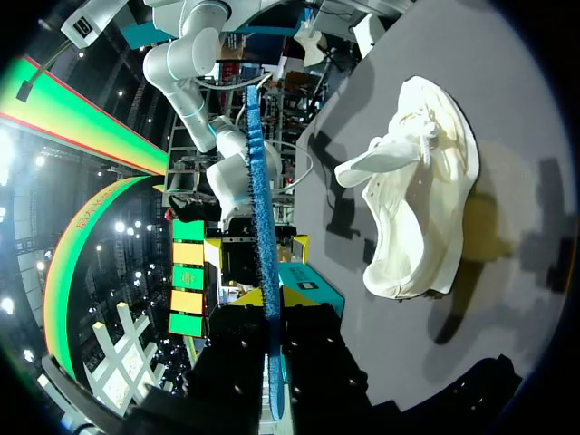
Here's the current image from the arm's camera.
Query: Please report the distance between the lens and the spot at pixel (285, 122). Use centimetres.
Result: Roughly 243.7 cm.
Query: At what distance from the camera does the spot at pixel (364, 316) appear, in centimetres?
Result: Its depth is about 34.9 cm.
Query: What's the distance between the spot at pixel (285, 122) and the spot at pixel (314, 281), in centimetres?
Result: My estimate is 239.6 cm.
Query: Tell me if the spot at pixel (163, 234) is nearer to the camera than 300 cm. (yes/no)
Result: no
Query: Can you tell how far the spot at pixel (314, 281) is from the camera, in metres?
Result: Its depth is about 0.575 m.
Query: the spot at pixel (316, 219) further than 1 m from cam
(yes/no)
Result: no
